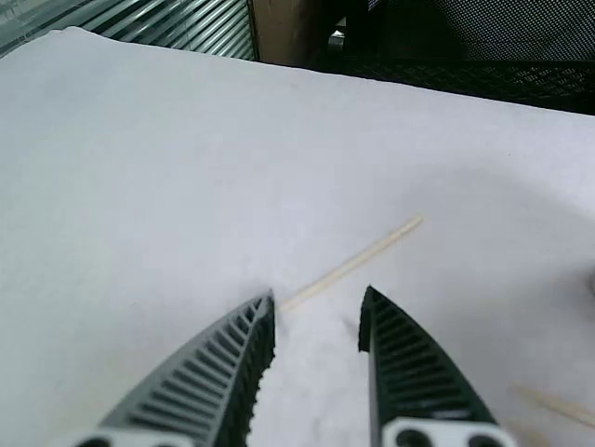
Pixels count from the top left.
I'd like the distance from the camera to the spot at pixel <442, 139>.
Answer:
about 33.7 centimeters
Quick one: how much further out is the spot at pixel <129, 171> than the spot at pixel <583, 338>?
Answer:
about 8.4 centimeters
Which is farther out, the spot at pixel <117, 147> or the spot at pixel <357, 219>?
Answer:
the spot at pixel <117, 147>
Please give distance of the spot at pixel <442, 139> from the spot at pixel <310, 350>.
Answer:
about 20.8 centimeters
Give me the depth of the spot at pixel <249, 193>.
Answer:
about 29.8 centimeters
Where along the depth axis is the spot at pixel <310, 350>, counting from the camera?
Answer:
about 22.2 centimeters
